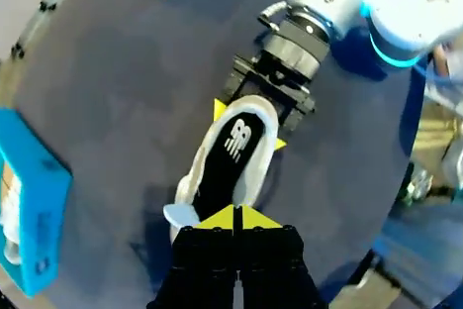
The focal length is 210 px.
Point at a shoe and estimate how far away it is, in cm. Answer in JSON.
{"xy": [241, 167], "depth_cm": 30.6}
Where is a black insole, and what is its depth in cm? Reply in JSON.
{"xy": [236, 141], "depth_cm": 30.1}
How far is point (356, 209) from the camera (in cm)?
34.8
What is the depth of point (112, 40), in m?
0.34
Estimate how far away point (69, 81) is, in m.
0.33
